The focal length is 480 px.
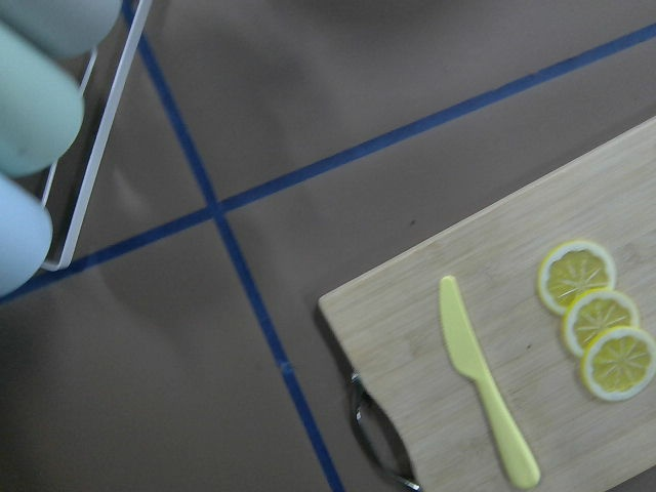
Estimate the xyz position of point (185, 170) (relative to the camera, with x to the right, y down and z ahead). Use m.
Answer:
(-0.110, -0.060, 0.367)

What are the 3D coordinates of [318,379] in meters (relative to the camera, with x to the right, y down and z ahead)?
(-0.008, 0.103, 0.375)

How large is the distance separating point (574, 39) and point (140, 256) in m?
0.374

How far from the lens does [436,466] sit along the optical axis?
36.8 centimetres

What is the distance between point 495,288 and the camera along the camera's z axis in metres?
0.361

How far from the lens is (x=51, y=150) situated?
27.1 centimetres

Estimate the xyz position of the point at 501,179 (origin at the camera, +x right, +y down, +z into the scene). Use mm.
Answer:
(134, -53, 370)

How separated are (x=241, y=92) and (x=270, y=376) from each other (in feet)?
0.725

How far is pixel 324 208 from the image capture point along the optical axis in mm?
369

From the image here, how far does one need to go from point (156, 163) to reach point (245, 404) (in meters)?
0.200

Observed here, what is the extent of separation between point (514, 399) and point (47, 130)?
1.192ft

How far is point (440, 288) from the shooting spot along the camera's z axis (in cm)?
36.0

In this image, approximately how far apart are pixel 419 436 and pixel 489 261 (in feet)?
0.471

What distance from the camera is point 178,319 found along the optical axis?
1.219 ft

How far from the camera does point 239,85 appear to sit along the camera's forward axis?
14.37 inches

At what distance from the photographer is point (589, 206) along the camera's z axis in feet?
1.176

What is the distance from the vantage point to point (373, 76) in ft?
1.201

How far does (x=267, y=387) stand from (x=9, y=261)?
199 millimetres
